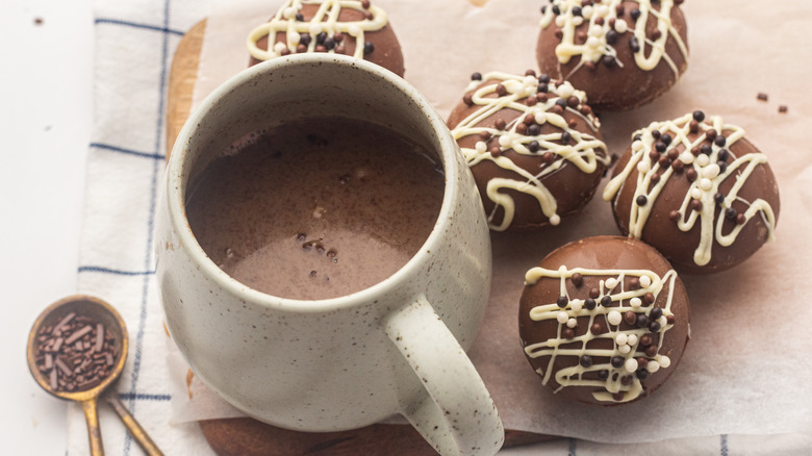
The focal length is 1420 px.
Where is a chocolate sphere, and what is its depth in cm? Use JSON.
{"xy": [695, 193], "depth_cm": 45.3}
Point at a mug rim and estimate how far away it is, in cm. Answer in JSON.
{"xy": [296, 303], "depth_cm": 36.7}
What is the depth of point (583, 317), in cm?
44.2
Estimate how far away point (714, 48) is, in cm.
51.9
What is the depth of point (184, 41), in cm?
52.3
